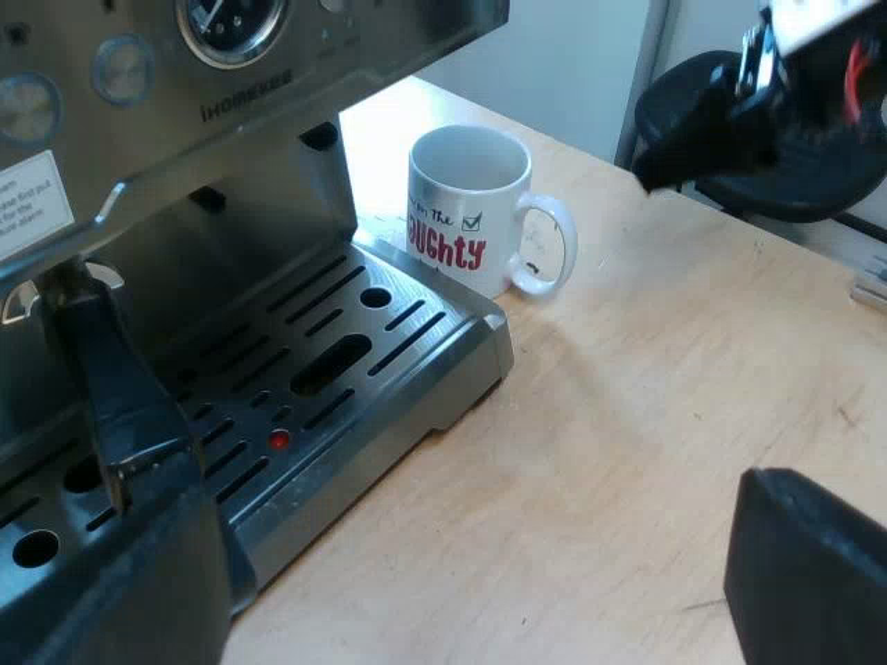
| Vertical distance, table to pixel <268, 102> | 243 millimeters |
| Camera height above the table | 387 millimeters |
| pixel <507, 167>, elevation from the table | 74 millimeters |
